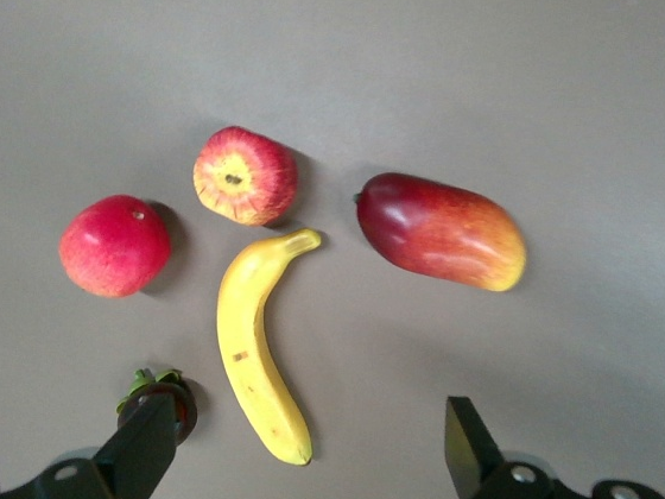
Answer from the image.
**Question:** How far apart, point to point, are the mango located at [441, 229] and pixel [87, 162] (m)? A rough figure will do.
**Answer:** 0.31 meters

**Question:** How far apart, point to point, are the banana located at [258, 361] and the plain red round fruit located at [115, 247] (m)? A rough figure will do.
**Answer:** 0.13 meters

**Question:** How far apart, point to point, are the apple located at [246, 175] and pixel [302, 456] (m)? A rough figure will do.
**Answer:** 0.22 meters

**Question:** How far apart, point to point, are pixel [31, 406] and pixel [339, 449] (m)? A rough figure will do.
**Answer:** 0.31 meters

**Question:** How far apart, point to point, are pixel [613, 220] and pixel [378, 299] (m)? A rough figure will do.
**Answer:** 0.18 meters

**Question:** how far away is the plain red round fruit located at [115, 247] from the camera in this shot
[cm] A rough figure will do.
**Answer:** 33 centimeters

